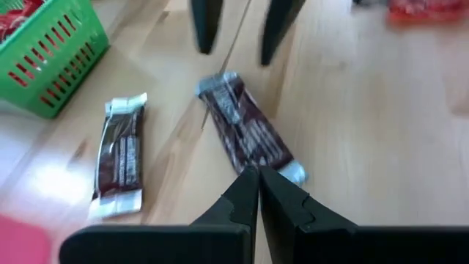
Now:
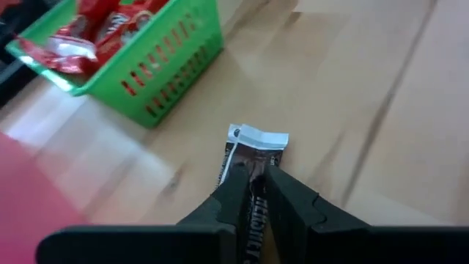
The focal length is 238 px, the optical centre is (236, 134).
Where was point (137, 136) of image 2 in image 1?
[37, 129]
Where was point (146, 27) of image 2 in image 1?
[23, 26]
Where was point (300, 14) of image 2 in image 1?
[168, 12]
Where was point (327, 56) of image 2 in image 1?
[189, 40]
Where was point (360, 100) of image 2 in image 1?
[211, 64]
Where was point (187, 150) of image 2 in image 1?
[87, 127]
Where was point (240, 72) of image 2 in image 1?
[126, 61]
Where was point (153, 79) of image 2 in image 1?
[42, 71]
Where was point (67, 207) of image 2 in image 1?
out of view
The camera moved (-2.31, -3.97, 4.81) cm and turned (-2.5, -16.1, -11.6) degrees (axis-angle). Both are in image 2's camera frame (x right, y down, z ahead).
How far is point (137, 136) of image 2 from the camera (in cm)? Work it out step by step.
In image 1: (37, 129)
Lens distortion: small
Corrected for the turn = (37, 129) rotated by (2.5, 16.1, 11.6) degrees = (135, 93)
Parallax in y = 93 - 136 = -43 px
Pixels from centre = 93 - 134 = -41 px
Depth = (focal length * move down - pixels from centre * move ahead) / parallax = (238 * (-3.97) - (-41) * 4.81) / (-43) = (-944.86 - (-197.21)) / (-43) = -747.65 / (-43) = 17.4 cm
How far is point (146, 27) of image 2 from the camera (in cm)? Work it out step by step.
In image 1: (23, 26)
Lens distortion: small
Corrected for the turn = (23, 26) rotated by (2.5, 16.1, 11.6) degrees = (139, 3)
Parallax in y = 3 - 27 = -24 px
Pixels from centre = 3 - 134 = -131 px
Depth = (focal length * move down - pixels from centre * move ahead) / parallax = (238 * (-3.97) - (-131) * 4.81) / (-24) = (-944.86 - (-630.11)) / (-24) = -314.75 / (-24) = 13.1 cm
